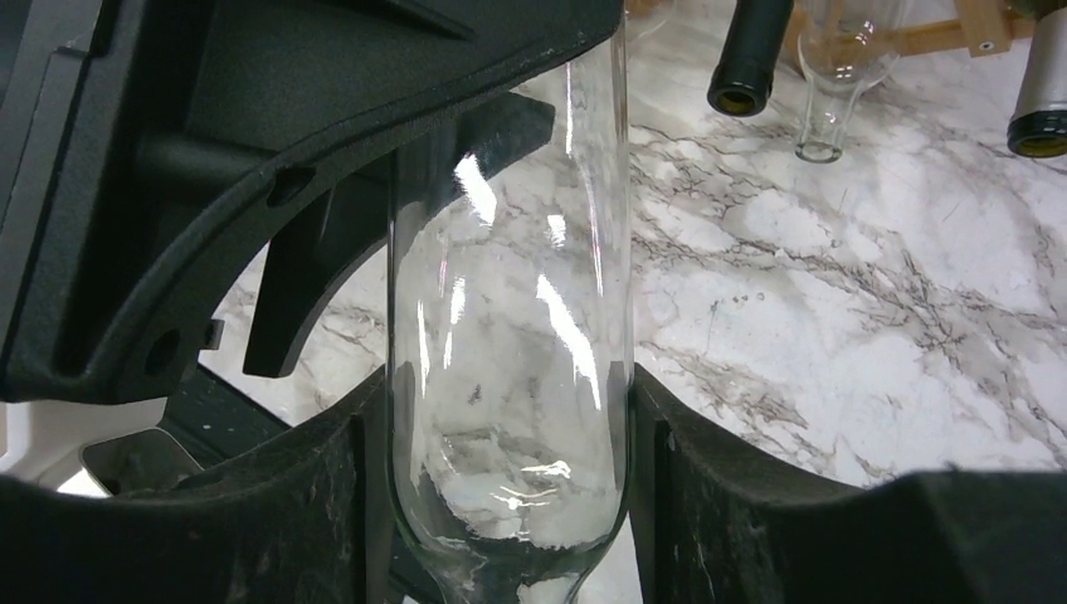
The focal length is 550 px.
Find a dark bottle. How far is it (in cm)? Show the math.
Location: (742, 78)
Endpoints: (724, 48), (775, 62)
Apparent size = sqrt((775 - 724)^2 + (62 - 48)^2) = 53 px
True size: about 2.5 cm
Distance = focal length * true size / apparent size = 550 * 2.5 / 53 = 25.9 cm
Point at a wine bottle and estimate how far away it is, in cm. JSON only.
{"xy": [1038, 120], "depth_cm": 26.3}
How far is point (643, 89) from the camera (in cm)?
43.5
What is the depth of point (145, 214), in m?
0.083
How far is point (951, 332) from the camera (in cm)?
40.4
